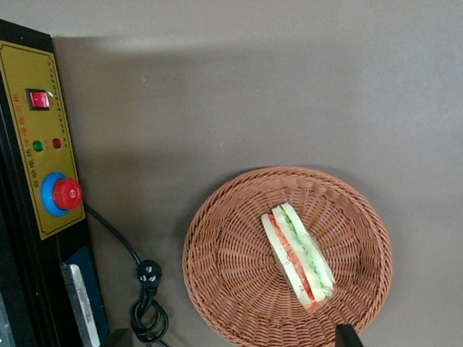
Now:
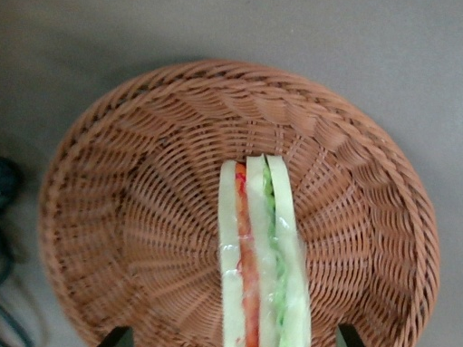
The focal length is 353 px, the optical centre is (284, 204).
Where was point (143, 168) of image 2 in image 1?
[222, 235]
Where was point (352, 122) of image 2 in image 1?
[311, 176]
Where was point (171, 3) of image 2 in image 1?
[210, 154]
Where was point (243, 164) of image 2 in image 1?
[271, 213]
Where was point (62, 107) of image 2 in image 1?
[172, 222]
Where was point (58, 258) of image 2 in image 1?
[199, 296]
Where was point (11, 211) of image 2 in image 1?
[159, 288]
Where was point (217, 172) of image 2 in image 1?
[260, 222]
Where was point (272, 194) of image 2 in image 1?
[290, 221]
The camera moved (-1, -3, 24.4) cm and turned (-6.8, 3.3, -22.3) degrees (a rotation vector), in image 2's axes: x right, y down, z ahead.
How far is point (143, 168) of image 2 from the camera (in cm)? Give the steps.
Same point in image 1: (222, 235)
Lens distortion: small
With the camera's turn undone = (222, 235) rotated by (6.8, -3.3, 22.3) degrees = (202, 164)
Parallax in x = 202 − 143 = 59 px
Pixels from centre = 202 − 284 = -82 px
Depth = (focal length × move right − pixels from centre × move ahead) / parallax = (353 × (-1) − (-82) × 24.4) / 59 = (-353 − (-2000.8)) / 59 = 1647.8 / 59 = 27.9 cm
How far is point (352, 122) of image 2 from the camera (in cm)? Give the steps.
Same point in image 1: (311, 176)
Lens distortion: small
With the camera's turn undone = (311, 176) rotated by (6.8, -3.3, 22.3) degrees = (308, 143)
Parallax in x = 308 − 352 = -44 px
Pixels from centre = 308 − 284 = 24 px
Depth = (focal length × move right − pixels from centre × move ahead) / parallax = (353 × (-1) − 24 × 24.4) / (-44) = (-353 − 585.6) / (-44) = -938.6 / (-44) = 21.3 cm
